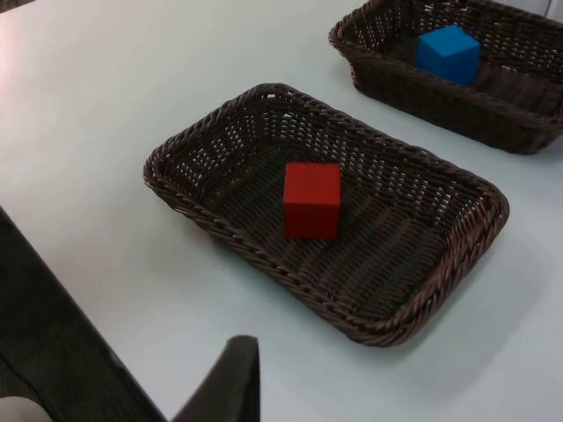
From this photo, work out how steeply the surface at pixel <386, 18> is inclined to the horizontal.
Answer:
Around 70 degrees.
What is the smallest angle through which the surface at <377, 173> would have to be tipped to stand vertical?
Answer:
Around 17 degrees.
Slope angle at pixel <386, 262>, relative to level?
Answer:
Around 2 degrees.
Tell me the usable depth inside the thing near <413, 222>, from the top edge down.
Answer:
Around 5.6 cm.
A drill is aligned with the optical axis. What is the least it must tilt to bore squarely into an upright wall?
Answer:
Around 47 degrees.
